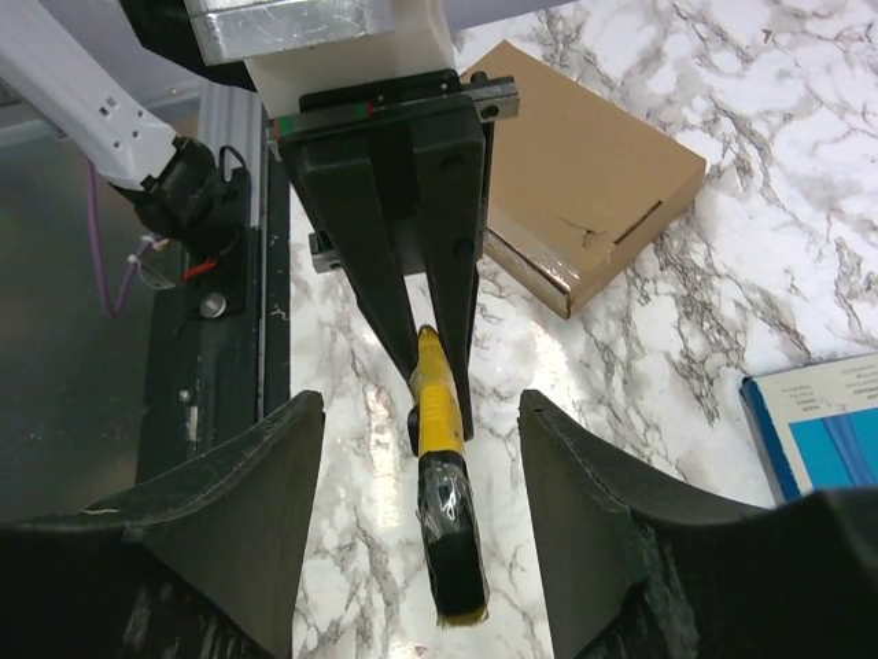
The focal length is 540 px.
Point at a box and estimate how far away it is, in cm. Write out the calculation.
Location: (590, 181)
Edges: (502, 265), (603, 99)
Apparent size = sqrt((603 - 502)**2 + (265 - 99)**2) = 194 px
Actual size ~ 19.4 cm
Distance = focal length * actual size / apparent size = 540 * 19.4 / 194 = 54.0 cm
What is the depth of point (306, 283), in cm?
58.5
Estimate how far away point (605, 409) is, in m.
0.473
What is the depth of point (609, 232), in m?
0.470
